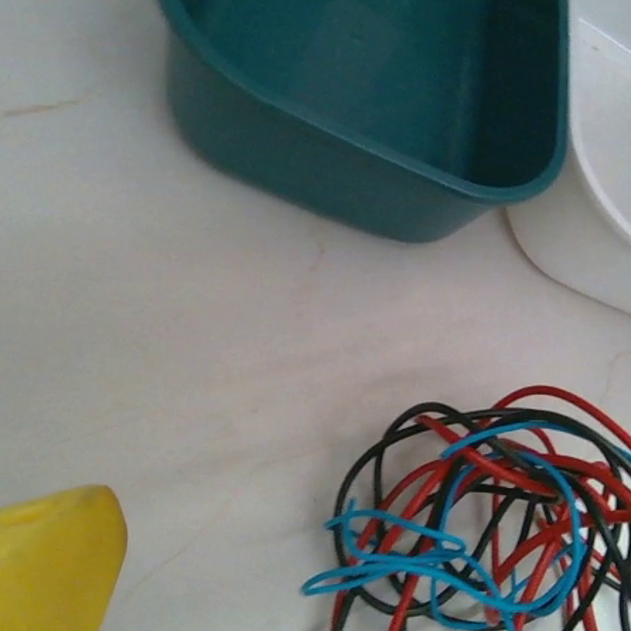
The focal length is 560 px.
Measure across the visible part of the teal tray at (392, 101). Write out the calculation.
True size ≈ 15.8 cm
Edges: (171, 104), (566, 104)
Apparent size = 566 - 171 = 395 px
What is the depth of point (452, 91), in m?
0.301
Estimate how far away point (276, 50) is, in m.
0.256
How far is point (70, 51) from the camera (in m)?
0.212
